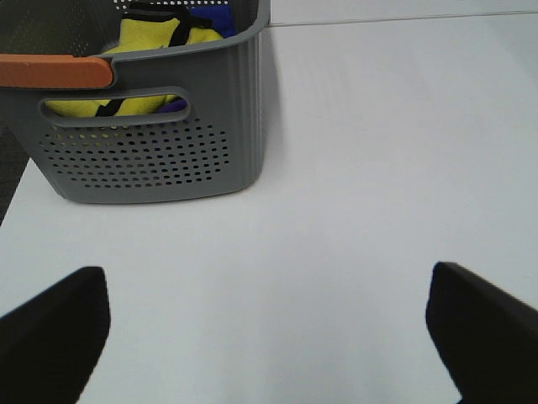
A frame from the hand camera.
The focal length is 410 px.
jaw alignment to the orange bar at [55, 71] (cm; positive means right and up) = (-14.2, 4.3)
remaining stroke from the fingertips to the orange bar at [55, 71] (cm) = 19.5
